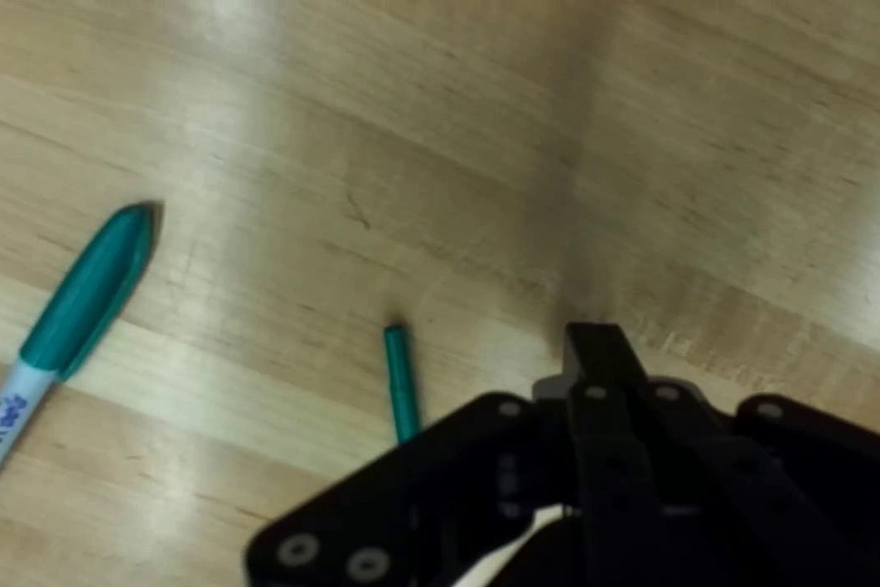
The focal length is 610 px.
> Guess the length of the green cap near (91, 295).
55 millimetres.
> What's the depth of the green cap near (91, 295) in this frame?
162 millimetres.
